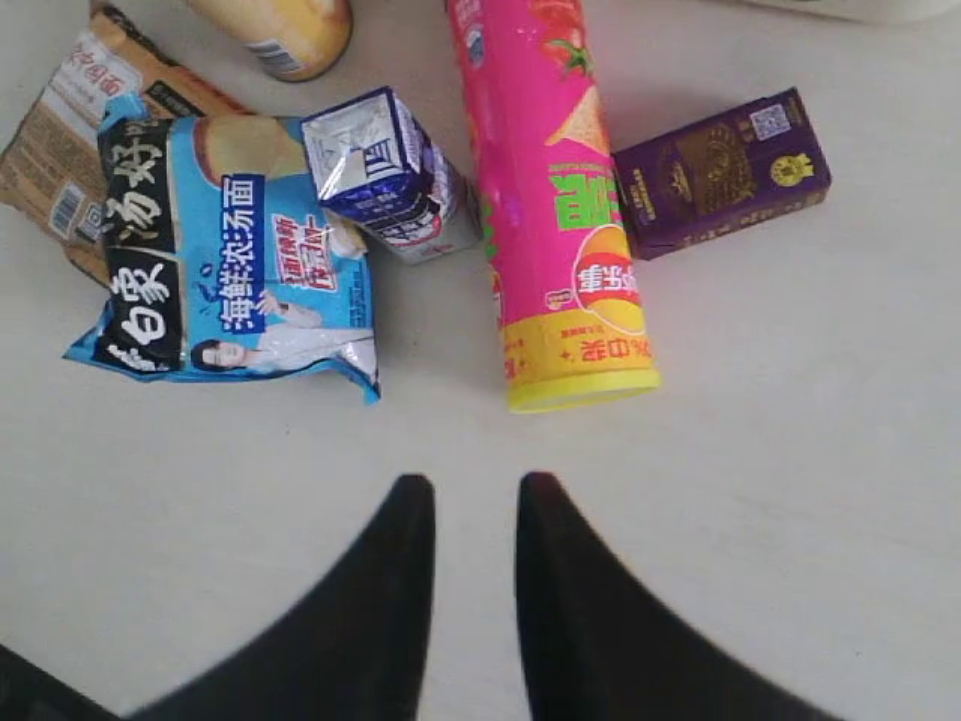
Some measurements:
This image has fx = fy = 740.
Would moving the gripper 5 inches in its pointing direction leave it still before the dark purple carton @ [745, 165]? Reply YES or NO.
YES
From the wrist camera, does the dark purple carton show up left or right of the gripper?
right
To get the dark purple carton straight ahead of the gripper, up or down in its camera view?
up
